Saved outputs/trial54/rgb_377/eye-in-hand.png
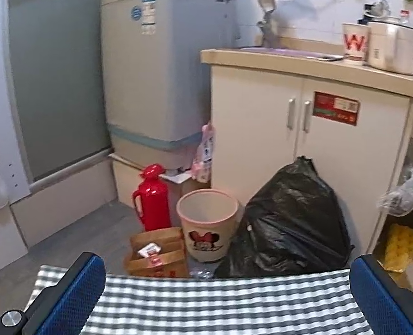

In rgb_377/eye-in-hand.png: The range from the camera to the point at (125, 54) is 45.1 inches.
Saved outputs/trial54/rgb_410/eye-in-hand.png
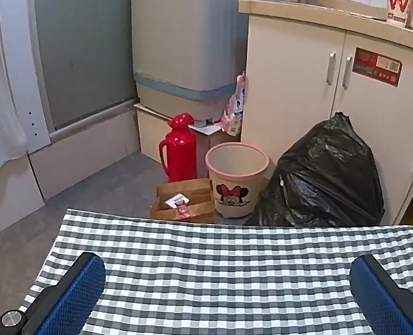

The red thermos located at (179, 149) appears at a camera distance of 44.3 inches.
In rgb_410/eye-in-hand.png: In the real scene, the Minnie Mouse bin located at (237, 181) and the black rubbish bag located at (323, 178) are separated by 12.3 inches, point to point.
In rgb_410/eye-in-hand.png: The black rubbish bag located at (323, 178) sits 34.0 inches from the camera.
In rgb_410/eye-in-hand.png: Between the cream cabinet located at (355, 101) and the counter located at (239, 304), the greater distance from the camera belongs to the cream cabinet.
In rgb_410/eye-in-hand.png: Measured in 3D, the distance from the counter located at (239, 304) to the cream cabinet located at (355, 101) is 29.9 inches.
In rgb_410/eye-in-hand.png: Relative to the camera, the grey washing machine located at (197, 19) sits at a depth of 38.1 inches.
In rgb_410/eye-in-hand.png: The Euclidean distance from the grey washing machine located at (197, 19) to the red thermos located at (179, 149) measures 19.2 inches.
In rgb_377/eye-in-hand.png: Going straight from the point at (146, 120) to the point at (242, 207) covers 21.0 inches.
